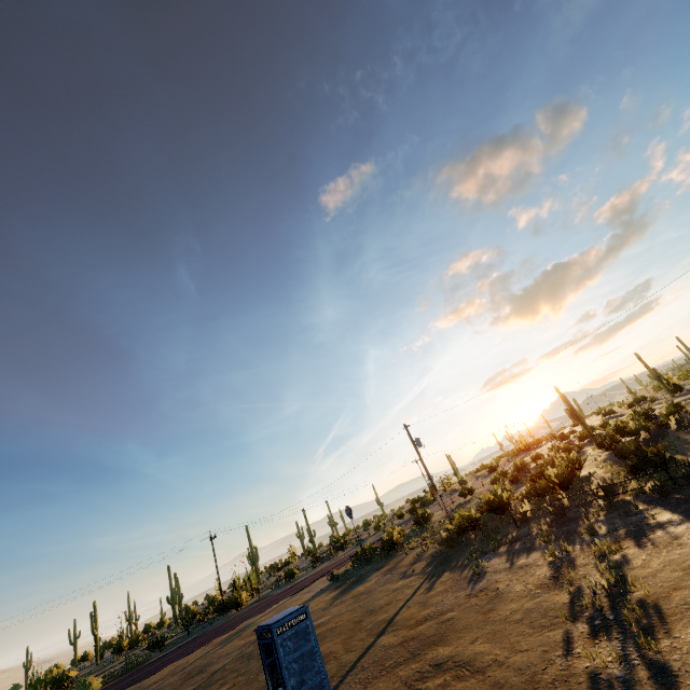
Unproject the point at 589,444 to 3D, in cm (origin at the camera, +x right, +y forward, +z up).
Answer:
(3145, 4444, -1285)

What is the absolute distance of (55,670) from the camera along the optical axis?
64375 mm

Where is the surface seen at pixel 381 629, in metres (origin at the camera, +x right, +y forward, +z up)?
(1.40, 13.38, -11.02)

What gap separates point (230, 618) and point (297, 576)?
9.76m

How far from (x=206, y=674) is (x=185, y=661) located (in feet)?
21.9

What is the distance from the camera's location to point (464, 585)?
14070 millimetres

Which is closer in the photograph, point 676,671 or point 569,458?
point 676,671

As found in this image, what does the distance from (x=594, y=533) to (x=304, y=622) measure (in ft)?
38.3

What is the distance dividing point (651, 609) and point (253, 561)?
2402 inches

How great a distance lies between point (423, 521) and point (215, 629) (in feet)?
71.3

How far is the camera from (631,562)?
9945mm

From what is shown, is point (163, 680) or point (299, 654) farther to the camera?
point (163, 680)

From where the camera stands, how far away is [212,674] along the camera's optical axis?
682 inches

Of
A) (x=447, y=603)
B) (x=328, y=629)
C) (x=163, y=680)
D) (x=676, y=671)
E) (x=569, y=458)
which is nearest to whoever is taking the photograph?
(x=676, y=671)

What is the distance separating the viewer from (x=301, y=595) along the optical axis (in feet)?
92.2

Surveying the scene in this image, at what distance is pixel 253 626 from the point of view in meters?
24.0

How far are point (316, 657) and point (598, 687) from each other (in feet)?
18.0

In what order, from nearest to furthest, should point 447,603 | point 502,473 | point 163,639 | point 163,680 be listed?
1. point 447,603
2. point 163,680
3. point 163,639
4. point 502,473

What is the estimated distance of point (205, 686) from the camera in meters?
16.1

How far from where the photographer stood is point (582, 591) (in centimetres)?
952

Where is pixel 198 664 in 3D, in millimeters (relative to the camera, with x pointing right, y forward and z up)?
(-8528, 20141, -18662)

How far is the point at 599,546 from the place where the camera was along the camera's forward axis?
1144 cm

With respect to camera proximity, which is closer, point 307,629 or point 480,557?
point 307,629
